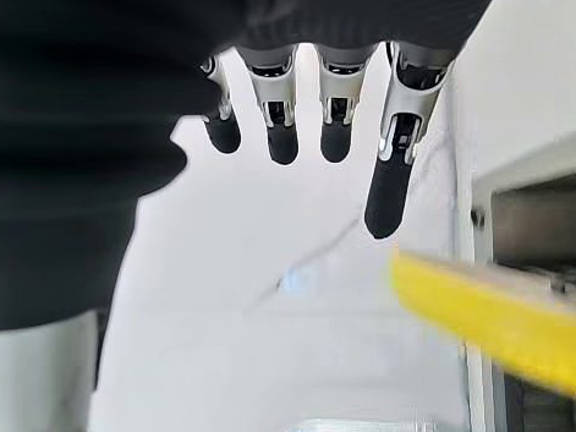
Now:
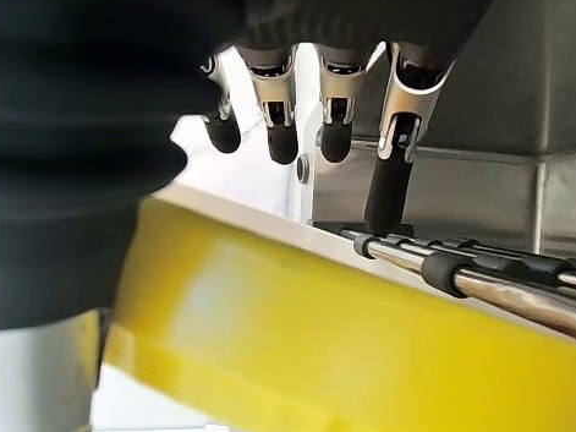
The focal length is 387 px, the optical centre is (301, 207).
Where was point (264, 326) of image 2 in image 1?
[519, 334]
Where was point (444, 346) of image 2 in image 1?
out of view
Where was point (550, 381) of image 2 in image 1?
out of view
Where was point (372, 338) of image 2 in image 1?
out of view
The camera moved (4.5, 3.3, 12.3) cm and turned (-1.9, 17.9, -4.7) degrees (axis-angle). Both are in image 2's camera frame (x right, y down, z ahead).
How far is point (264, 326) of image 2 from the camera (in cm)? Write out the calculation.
In image 1: (519, 334)
Lens distortion: small
Corrected for the turn = (519, 334) rotated by (1.9, -17.9, 4.7) degrees = (370, 318)
Shift in x = 370 - 264 = 106 px
Pixels from centre = 370 - 301 = 69 px
Depth = (focal length * move right - pixels from centre * move ahead) / shift = (387 * 4.5 - 69 * 12.3) / 106 = (1741.5 - 848.7) / 106 = 892.8 / 106 = 8.4 cm
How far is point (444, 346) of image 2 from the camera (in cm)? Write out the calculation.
In image 1: out of view, so can't triangulate
Depth ≈ 9.1 cm
